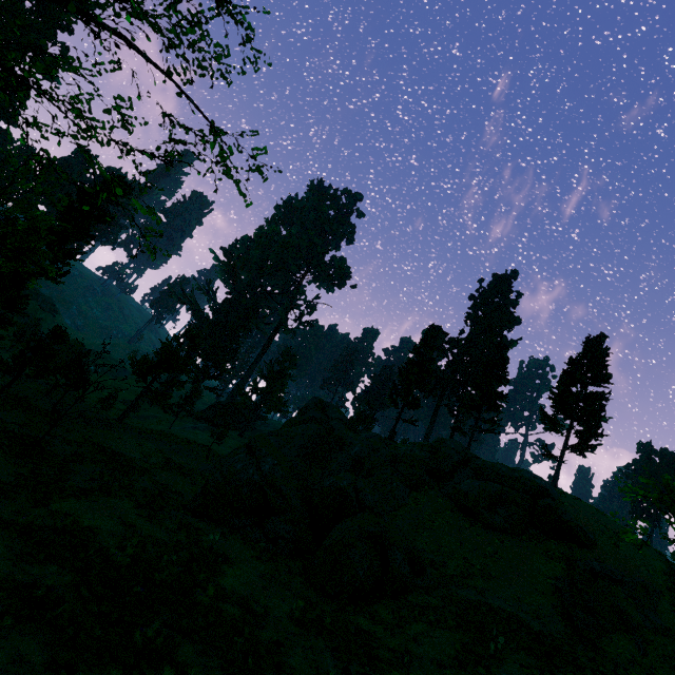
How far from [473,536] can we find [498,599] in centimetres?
453

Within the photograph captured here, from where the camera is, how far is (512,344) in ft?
187

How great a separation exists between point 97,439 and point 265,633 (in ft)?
68.6

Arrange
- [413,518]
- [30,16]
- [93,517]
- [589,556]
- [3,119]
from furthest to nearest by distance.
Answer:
[3,119]
[30,16]
[413,518]
[589,556]
[93,517]

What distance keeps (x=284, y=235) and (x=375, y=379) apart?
37.8 meters

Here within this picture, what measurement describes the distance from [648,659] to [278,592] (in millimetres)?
16950

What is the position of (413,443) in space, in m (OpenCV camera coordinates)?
(8.03, 11.13, 35.44)

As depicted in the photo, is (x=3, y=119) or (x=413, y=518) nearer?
(x=413, y=518)

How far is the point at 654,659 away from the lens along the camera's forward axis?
15117 mm

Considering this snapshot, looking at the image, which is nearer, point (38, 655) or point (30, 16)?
point (38, 655)

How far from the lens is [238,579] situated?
41.5 feet

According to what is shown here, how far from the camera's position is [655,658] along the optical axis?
1523cm

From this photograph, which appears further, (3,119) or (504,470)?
(3,119)

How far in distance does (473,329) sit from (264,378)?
120 ft

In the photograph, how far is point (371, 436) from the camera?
3541 cm

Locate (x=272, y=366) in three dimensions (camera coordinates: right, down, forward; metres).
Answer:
(-10.86, 4.86, 56.53)

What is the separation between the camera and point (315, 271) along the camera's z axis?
72.1 metres

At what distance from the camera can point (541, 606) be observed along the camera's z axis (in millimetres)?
16891

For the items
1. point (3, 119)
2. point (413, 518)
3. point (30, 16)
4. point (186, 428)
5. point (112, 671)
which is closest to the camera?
point (112, 671)

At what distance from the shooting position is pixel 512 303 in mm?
61469

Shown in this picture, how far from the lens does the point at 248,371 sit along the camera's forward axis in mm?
65625

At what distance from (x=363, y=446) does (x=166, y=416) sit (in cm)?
3882

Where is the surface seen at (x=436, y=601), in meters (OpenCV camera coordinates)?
(4.38, 11.74, 15.00)
